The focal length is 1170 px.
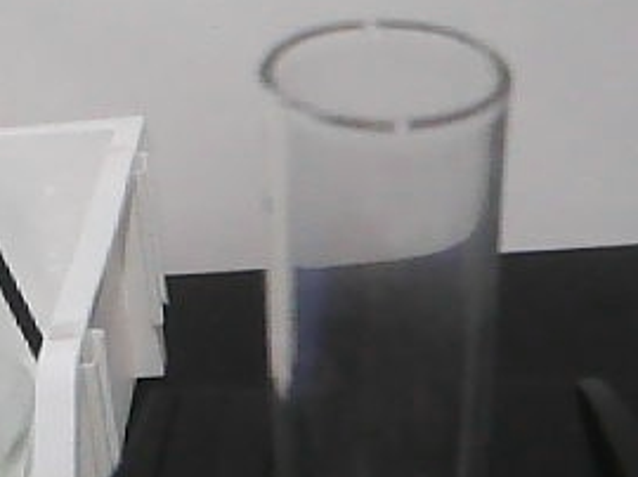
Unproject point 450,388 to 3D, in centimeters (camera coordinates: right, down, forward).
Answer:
(1.1, 1.2, 9.4)

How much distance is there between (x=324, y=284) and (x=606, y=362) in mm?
449

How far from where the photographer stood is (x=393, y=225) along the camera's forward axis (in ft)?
0.294

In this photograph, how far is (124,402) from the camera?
47.1 centimetres

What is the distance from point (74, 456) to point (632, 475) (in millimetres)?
265

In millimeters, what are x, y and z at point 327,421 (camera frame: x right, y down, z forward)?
(1, 15, 95)

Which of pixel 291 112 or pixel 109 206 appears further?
pixel 109 206

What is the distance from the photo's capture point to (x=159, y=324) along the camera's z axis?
1.694 ft

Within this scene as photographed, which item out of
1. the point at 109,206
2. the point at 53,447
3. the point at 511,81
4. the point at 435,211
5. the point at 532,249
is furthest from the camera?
the point at 532,249

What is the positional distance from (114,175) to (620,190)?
0.274 meters

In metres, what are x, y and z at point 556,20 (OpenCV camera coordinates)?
(0.115, -0.105, 0.552)

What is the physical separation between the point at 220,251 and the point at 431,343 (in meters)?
0.516

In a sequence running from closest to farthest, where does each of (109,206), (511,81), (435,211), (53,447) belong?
(435,211) < (53,447) < (109,206) < (511,81)

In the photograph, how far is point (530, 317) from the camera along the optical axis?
0.552 meters

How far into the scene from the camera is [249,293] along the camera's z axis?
0.588 metres

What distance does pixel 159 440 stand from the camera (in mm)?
102

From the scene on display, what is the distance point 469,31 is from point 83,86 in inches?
7.39

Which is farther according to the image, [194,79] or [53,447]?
[194,79]

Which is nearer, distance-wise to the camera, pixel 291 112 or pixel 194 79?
pixel 291 112

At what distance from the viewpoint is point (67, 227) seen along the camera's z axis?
1.683 ft

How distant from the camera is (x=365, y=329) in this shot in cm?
9.2

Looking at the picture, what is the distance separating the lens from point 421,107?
92 millimetres
